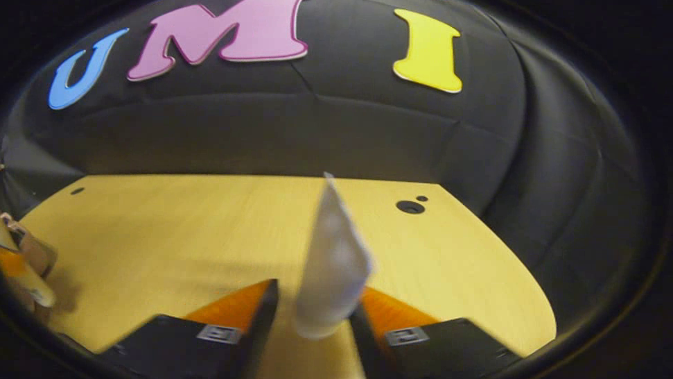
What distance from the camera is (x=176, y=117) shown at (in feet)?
1.09

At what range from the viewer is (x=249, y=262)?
207 millimetres

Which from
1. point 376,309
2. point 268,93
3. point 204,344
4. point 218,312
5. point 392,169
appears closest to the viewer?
point 204,344

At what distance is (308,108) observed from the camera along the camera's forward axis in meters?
0.39

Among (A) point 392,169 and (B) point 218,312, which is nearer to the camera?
(B) point 218,312

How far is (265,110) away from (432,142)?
385mm

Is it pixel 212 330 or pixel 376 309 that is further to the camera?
pixel 376 309

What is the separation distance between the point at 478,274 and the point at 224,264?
339mm

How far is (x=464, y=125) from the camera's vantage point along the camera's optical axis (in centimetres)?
42.7

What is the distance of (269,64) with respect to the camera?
1.026 feet

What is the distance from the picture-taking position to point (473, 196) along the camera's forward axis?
0.58 metres

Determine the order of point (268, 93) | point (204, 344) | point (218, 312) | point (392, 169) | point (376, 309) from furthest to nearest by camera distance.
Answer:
1. point (392, 169)
2. point (268, 93)
3. point (376, 309)
4. point (218, 312)
5. point (204, 344)

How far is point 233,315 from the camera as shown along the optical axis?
0.08 meters

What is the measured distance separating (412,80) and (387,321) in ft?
1.52

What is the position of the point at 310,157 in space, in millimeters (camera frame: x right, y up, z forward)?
(-56, 80, 460)

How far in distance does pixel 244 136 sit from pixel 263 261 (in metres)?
0.31

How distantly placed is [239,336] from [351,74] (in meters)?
0.45

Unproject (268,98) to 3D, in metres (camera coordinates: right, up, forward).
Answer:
(-0.124, 0.209, 0.361)

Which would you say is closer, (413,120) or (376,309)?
(376,309)

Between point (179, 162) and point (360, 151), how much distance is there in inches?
17.22

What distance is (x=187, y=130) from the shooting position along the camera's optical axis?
0.36m

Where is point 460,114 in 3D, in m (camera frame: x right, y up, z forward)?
(0.317, 0.225, 0.408)

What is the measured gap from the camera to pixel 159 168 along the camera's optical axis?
0.40 meters
